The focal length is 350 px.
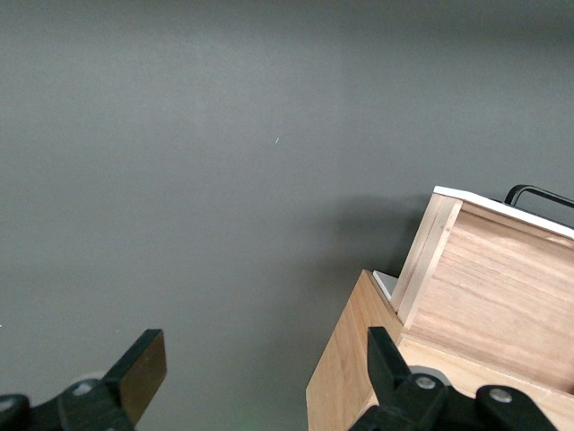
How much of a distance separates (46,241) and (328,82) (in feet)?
1.74

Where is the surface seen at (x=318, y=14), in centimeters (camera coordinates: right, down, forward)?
(4.2, -29.5, 49.9)

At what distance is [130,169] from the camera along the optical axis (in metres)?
0.55

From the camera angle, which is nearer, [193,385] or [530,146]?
[530,146]

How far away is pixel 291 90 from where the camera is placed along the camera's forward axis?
52.3 cm

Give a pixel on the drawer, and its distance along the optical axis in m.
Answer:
(489,284), 0.462 m

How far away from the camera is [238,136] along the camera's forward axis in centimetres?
53.8

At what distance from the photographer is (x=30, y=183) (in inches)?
21.88

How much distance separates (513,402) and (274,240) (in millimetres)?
492

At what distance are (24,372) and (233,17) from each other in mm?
719

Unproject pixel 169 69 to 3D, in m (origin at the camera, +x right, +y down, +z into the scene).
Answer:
(-0.179, -0.224, 0.516)

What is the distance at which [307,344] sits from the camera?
24.51 inches

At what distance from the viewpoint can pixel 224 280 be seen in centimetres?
59.4

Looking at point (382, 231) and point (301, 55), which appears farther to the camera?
point (382, 231)

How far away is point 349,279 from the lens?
59.4 centimetres

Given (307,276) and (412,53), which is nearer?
(412,53)

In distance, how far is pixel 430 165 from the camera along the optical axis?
548 mm

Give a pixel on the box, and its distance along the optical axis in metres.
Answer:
(360, 358), 0.466 metres

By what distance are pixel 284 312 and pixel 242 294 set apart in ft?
0.26
